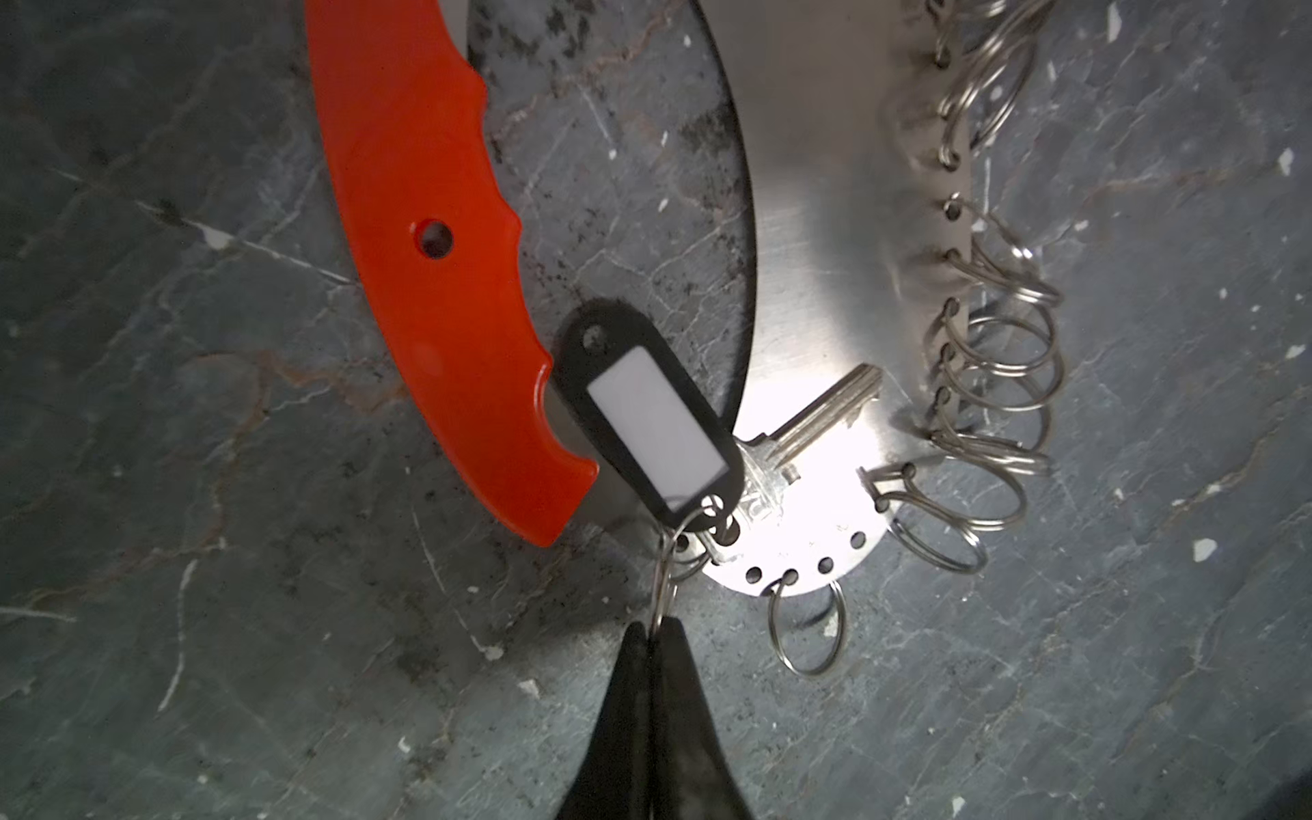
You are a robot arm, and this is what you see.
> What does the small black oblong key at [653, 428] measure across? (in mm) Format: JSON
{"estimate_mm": 24}
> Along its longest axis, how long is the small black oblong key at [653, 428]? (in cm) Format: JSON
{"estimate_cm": 5.3}
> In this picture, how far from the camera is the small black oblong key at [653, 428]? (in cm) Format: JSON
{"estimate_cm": 9.9}
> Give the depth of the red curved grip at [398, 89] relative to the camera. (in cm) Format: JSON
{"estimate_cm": 8.0}
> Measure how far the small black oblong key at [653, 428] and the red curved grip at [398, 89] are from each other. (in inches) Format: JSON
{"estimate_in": 2.9}
